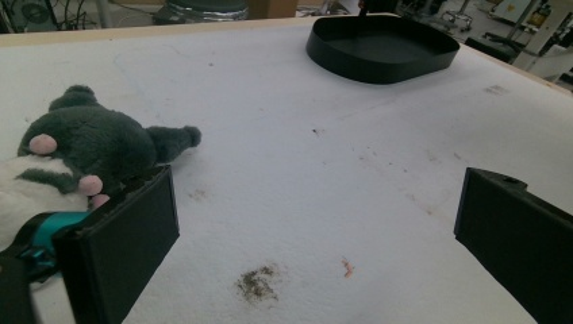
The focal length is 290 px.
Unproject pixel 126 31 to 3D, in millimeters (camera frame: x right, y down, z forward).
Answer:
(-205, -167, 372)

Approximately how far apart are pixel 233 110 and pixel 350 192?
137mm

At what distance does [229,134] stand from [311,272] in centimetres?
13.8

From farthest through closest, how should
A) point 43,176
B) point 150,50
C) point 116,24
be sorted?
point 116,24, point 150,50, point 43,176

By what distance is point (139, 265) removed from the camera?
7.1 centimetres

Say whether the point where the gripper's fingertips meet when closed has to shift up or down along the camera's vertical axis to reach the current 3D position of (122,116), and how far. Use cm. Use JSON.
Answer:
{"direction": "up", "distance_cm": 3.4}

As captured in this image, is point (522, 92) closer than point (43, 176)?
No

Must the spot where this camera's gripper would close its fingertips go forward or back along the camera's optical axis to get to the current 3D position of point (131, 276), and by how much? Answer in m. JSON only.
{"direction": "back", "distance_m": 0.046}

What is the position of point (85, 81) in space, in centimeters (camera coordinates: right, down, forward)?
(-19.1, -7.6, 27.6)

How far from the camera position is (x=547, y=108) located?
0.440m

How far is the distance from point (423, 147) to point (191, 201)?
0.751ft

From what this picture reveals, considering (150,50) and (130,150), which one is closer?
(130,150)

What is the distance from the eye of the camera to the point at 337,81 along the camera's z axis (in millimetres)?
373

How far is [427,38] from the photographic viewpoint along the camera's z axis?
53.4 cm

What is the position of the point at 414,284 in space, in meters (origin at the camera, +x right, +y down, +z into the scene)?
(0.079, 0.076, 0.181)

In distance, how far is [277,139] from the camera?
262mm

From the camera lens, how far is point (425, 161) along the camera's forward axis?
279mm

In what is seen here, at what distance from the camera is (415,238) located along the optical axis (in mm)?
208

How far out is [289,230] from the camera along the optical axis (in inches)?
7.62

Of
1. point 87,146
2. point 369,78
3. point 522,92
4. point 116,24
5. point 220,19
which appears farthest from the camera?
point 116,24

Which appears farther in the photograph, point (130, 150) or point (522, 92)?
point (522, 92)

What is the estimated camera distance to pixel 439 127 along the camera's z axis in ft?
1.093

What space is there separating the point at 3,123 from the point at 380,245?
0.288m

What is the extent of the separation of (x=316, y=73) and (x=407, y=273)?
27.1cm

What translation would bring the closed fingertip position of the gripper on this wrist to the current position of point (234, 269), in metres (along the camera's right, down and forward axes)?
(-0.039, 0.054, 0.054)

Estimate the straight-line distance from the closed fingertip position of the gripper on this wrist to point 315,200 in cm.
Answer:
10.6

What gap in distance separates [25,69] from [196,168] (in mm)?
205
